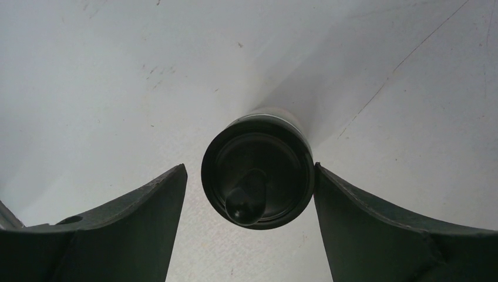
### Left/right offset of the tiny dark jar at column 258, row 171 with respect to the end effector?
0.005 metres to the right

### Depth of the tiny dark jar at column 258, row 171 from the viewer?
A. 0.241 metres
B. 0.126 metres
B.

